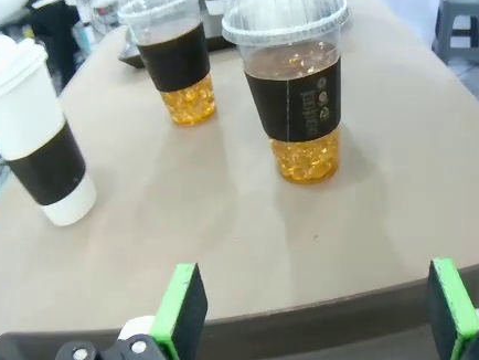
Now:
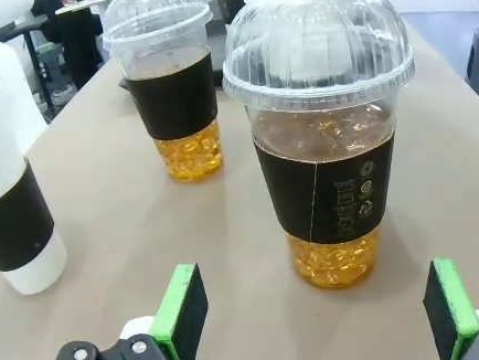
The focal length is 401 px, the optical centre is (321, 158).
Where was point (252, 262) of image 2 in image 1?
[246, 174]
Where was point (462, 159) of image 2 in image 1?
[408, 92]
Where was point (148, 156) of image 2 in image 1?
[153, 110]
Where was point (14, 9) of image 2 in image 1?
[10, 3]
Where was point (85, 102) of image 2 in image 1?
[89, 75]
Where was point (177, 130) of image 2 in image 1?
[179, 83]
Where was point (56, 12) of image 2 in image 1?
[34, 6]
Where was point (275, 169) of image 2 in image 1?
[260, 89]
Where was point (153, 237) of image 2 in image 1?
[167, 168]
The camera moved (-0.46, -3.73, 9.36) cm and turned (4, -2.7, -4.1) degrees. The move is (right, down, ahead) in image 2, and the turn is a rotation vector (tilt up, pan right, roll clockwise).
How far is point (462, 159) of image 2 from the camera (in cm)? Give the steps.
Match in image 1: (408, 92)
Lens distortion: too large to triangulate
Depth by eye: about 35.4 cm
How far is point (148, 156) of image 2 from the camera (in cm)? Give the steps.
Match in image 1: (153, 110)
Lens distortion: too large to triangulate
Depth by eye: about 40.4 cm
